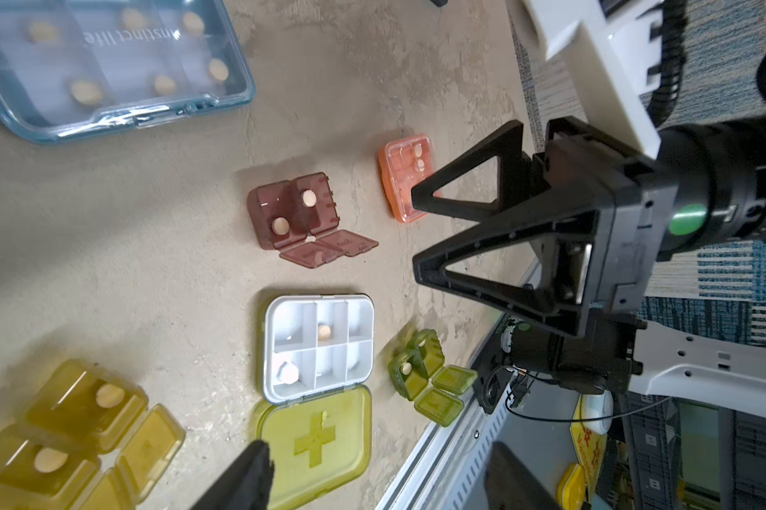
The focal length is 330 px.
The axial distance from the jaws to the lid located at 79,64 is 11.7 centimetres.
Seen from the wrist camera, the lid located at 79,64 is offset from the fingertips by 14.3 centimetres to the left.
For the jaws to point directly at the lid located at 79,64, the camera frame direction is up.
